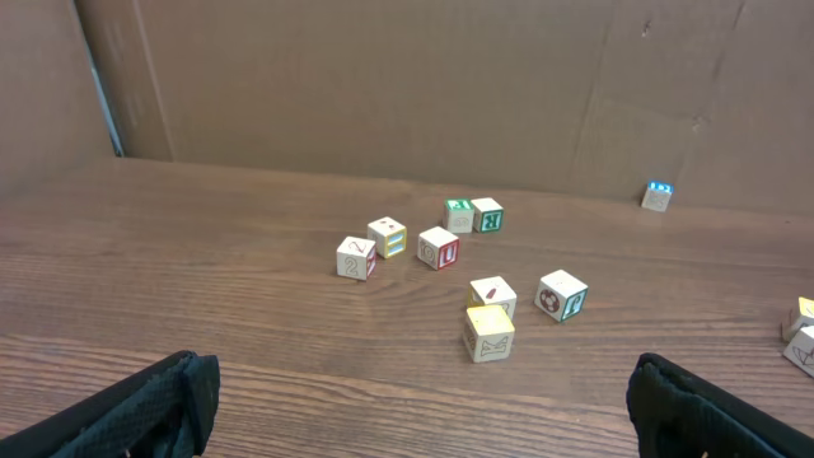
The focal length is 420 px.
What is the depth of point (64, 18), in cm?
60.6
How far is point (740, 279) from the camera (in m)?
0.435
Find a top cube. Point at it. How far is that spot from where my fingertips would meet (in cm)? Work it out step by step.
Where the fingertips would meet: at (403, 376), depth ≈ 9.5 cm
Top cube: at (487, 223), depth ≈ 49.3 cm
Ahead = object depth − fingertip depth = 49.3 − 9.5 = 39.8 cm
Right of the fingertips ≈ 9.6 cm
Down from the fingertips ≈ -4.2 cm
Straight-line distance = √(ahead² + right² + down²) = √(39.8² + 9.6² + (-4.2)²) = 41.2 cm
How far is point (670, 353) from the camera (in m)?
0.337
